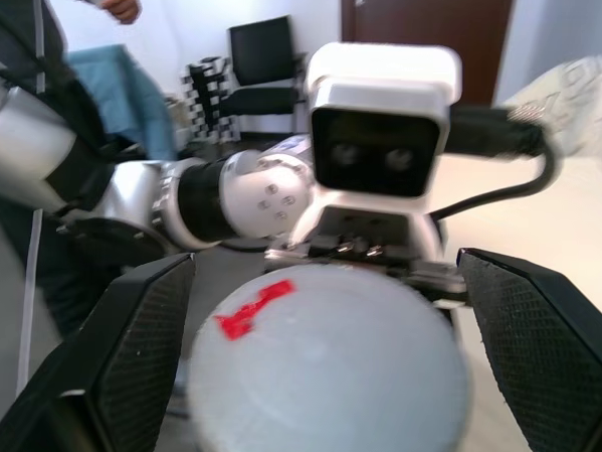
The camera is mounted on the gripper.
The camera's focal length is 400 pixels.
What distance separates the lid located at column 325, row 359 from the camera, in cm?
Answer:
About 7.1 cm
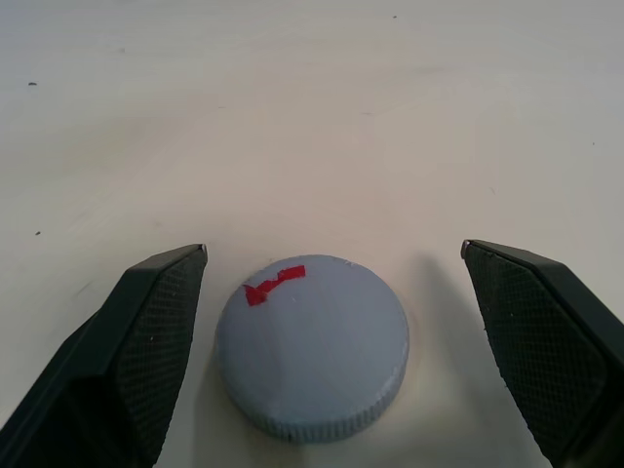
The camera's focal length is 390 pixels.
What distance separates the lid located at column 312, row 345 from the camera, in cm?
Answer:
About 8.2 cm
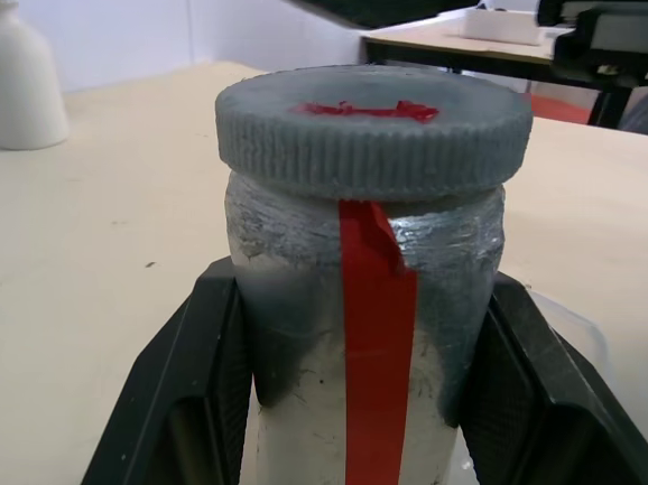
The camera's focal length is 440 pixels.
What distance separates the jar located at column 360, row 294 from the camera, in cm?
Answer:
About 6.0 cm
